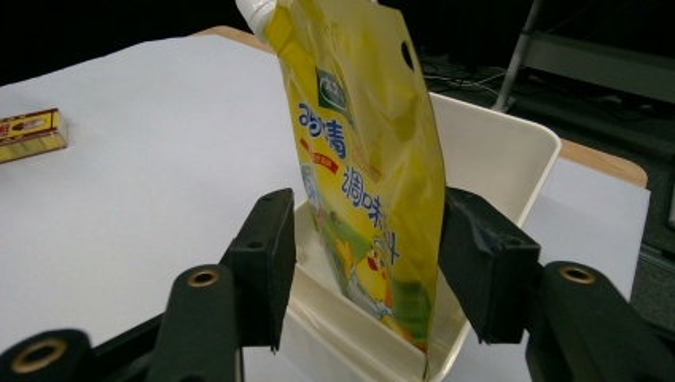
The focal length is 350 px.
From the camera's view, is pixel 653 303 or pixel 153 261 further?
pixel 653 303

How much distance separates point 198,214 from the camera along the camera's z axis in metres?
0.331

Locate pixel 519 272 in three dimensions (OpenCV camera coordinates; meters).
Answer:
(0.037, 0.017, 0.071)

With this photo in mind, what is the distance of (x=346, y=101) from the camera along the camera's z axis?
124mm

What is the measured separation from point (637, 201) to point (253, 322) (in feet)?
1.388

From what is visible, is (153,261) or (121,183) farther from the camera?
(121,183)

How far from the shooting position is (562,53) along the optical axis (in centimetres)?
146.1

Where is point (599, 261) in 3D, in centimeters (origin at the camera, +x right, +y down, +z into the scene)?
(22.6, 6.1, 29.6)

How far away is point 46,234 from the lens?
1.025ft

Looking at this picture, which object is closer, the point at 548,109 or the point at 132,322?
the point at 132,322

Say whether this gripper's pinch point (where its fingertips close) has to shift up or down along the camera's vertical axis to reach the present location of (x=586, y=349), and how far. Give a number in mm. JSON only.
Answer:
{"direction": "down", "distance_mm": 16}

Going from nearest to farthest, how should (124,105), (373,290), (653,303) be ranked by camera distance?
(373,290) < (124,105) < (653,303)

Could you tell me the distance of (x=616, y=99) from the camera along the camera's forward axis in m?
1.797

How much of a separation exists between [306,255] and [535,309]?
0.227m

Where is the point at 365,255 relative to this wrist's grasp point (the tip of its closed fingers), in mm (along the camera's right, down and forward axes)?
(5, 26, 61)

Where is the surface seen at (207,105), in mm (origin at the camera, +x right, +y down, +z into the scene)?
(-178, -117, 476)

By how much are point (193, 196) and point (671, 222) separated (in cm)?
158.3

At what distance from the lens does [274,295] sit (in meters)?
0.075

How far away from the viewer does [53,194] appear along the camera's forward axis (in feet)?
1.144

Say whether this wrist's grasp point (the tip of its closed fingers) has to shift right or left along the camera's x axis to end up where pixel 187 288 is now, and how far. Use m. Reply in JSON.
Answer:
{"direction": "left", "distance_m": 0.037}

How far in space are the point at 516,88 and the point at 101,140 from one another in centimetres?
208.7

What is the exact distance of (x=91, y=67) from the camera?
1.835 ft

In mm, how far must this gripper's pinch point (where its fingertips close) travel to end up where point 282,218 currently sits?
35

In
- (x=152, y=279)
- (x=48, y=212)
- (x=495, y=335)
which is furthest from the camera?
(x=48, y=212)

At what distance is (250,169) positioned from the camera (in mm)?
379

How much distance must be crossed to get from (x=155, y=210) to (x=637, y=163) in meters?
1.872

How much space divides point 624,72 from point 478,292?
1.794 metres
